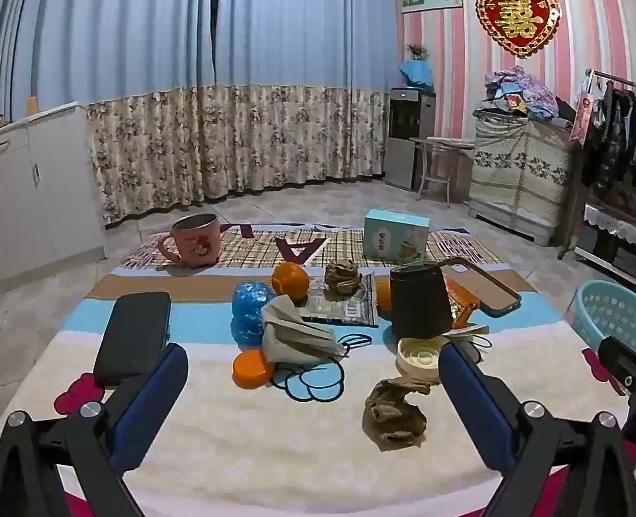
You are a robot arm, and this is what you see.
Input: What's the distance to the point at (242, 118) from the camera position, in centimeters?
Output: 229.5 cm or so.
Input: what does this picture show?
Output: two robot-style grippers in front of a cluttered pile of small household items on a patterned cloth, in a lived-in room.
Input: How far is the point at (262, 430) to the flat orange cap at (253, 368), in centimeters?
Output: About 6.5 cm apart.
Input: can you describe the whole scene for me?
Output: a pair of dark grippers reaches over a surface covered with a colourful patterned cloth, with a pile of odds and ends in the middle, including crumpled paper, a blue crinkled bundle, orange round things and a black cup. a pink mug, a light blue box and a flat black case sit around the pile. behind it is a tiled room with blue and floral curtains, a pink striped wall, a clothes rack and a heap of clothes.
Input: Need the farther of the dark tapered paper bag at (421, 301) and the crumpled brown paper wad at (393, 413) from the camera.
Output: The dark tapered paper bag is the more distant one.
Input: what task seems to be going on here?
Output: it looks like the grippers are about to pick up or sort the jumbled items on the cloth.
